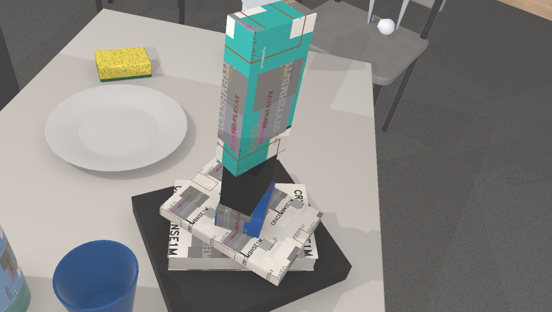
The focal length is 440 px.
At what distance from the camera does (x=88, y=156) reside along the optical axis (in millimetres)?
743

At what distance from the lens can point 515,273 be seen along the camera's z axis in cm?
149.0

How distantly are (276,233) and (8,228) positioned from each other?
15.38 inches

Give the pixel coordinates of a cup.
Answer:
(97, 277)

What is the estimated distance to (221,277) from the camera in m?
0.586

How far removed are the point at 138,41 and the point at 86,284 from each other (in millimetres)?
662

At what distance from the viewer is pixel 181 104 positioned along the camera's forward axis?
0.897m

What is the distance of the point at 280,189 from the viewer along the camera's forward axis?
2.211ft

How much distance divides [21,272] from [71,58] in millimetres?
566

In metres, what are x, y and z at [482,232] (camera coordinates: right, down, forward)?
(0.757, 0.281, 1.606)

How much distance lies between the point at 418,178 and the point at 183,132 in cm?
122.0

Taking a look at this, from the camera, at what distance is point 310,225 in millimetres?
612

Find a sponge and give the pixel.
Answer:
[122, 64]

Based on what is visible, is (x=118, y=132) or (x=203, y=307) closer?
(x=203, y=307)

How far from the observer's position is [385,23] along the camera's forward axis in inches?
39.41

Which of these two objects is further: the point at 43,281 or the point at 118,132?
the point at 118,132

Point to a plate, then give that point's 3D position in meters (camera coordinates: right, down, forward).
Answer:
(116, 127), at (-0.297, -0.053, 0.813)

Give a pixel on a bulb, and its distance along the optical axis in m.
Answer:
(384, 25), 1.002 m

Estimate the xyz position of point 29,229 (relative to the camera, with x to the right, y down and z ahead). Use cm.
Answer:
(-35.9, 10.7, 63.7)

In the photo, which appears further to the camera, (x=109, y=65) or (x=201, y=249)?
(x=109, y=65)

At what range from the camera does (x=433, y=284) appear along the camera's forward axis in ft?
4.624
